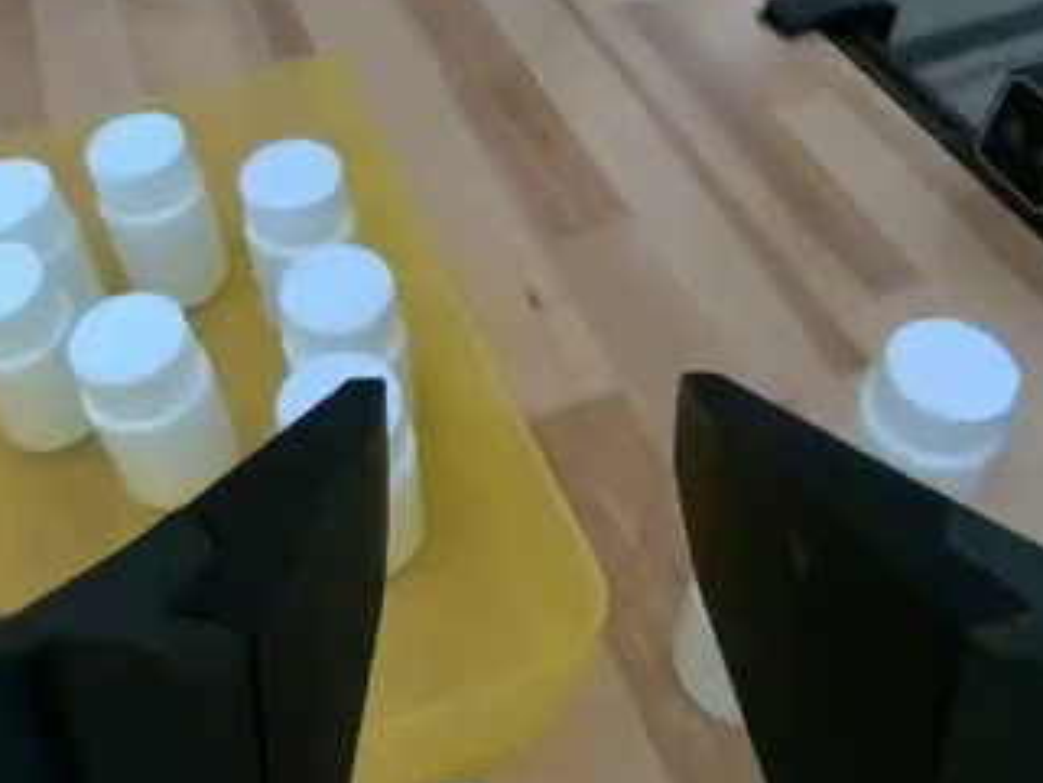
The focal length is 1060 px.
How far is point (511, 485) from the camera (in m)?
0.29
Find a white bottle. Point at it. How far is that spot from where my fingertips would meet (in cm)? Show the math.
Where the fingertips would meet: pixel (544, 425), depth ≈ 11.0 cm
White bottle: pixel (160, 229), depth ≈ 37.6 cm
Ahead = object depth - fingertip depth = 37.6 - 11.0 = 26.6 cm
Right of the fingertips ≈ -11.2 cm
Down from the fingertips ≈ -2.4 cm
Distance = √(ahead² + right² + down²) = √(26.6² + (-11.2)² + (-2.4)²) = 29.0 cm
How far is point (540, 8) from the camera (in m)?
0.54
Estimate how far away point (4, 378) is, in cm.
33.8
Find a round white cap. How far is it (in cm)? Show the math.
Position in the image: (138, 154)
Opposite edges: (91, 179), (190, 149)
Span in the image = √((190 - 91)² + (179 - 149)²) = 103 px
Real span ≈ 3.6 cm
Depth = focal length · real span / span in the image = 1060 · 3.6 / 103 = 37.0 cm
